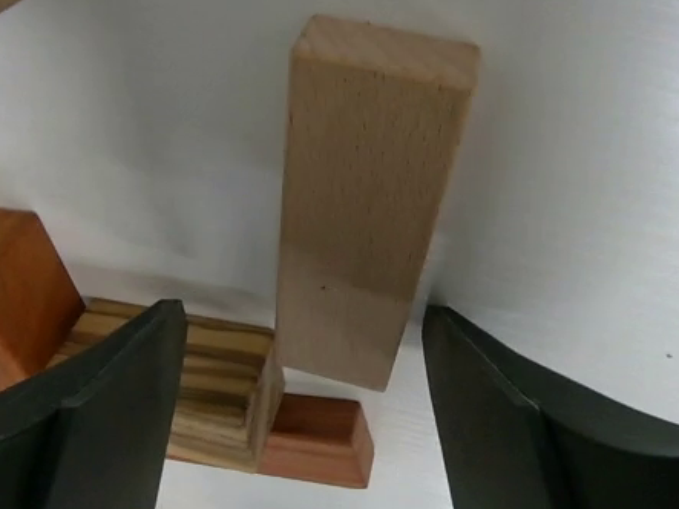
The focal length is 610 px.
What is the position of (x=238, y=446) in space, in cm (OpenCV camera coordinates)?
(-2.7, 5.1, 16.2)

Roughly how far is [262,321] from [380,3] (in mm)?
98

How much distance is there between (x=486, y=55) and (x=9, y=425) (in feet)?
0.295

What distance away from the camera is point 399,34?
100mm

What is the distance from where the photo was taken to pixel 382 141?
0.102 metres

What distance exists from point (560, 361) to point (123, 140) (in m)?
0.118

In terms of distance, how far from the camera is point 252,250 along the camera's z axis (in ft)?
0.492

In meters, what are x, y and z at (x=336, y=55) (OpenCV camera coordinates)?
(-0.001, -0.031, 0.093)

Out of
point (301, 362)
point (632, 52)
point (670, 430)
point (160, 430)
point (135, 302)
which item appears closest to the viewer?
point (670, 430)

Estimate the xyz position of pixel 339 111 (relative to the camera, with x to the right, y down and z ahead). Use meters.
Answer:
(0.000, -0.024, 0.099)

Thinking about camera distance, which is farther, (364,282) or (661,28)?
(364,282)

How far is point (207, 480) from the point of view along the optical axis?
258 mm

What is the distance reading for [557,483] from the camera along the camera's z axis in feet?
0.235

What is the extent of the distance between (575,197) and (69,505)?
0.100 meters

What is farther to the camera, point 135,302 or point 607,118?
point 135,302

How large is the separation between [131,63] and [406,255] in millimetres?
68

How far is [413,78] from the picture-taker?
3.64 inches

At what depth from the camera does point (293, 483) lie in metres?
0.240

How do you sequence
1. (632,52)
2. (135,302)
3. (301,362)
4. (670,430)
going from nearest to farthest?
(670,430) < (632,52) < (301,362) < (135,302)

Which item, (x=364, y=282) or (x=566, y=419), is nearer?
(x=566, y=419)

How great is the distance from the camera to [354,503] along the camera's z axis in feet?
0.784

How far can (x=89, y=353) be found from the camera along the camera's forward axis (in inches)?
4.05

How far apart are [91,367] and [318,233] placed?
0.159 ft
